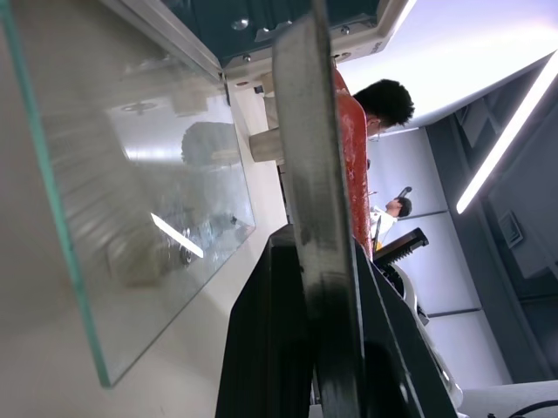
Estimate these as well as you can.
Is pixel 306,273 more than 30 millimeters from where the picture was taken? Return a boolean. true
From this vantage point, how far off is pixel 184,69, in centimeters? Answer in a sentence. From the viewpoint of this photo, pixel 184,69 is 24.1 centimeters away.
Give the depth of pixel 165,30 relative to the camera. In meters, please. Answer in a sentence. From the lens, pixel 165,30 is about 0.197 meters away.
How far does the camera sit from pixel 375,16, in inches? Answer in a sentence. In camera coordinates, pixel 375,16 has a depth of 12.3 inches.
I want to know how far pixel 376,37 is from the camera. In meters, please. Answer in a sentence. Along the camera's viewing axis, pixel 376,37 is 0.321 meters out.
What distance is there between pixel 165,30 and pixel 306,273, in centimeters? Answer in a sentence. The distance separating pixel 165,30 and pixel 306,273 is roughly 19.2 centimeters.
